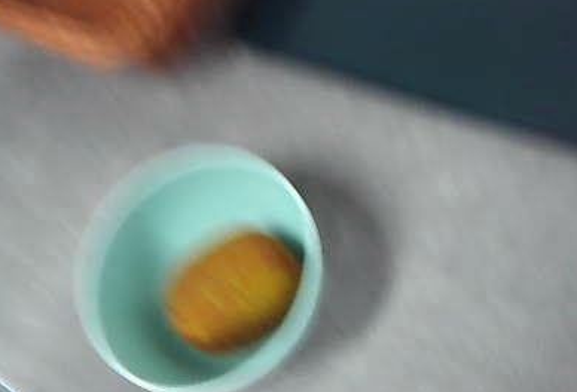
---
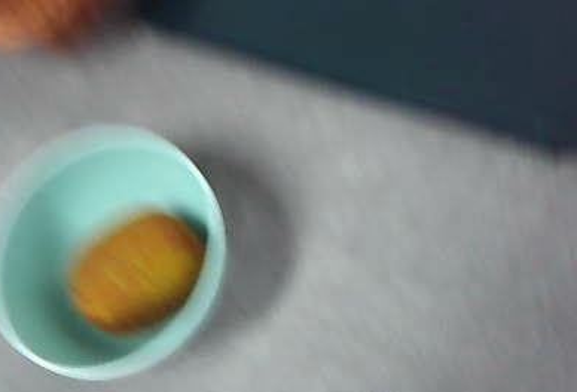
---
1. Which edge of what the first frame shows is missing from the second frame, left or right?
left
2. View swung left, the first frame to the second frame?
no
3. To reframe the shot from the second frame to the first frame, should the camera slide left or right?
left
